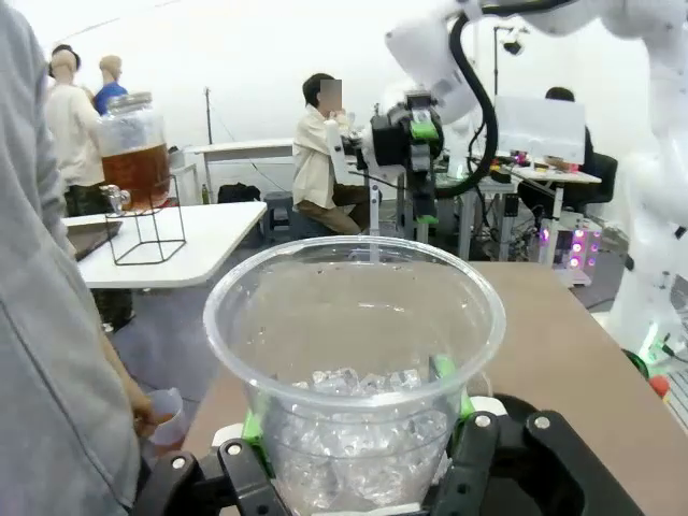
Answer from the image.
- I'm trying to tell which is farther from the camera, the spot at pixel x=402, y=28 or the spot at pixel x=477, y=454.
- The spot at pixel x=402, y=28 is the more distant one.
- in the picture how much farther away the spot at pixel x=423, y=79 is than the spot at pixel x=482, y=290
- 0.415 metres.
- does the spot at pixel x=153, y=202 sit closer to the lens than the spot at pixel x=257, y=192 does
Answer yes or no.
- yes
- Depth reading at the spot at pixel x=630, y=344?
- Its depth is about 0.613 metres.
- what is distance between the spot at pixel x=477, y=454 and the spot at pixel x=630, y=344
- Best guess: 0.753 metres.
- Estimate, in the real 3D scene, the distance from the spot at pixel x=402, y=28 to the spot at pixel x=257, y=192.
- 2.747 metres
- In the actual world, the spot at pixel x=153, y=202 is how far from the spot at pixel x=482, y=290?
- 0.828 metres or so.
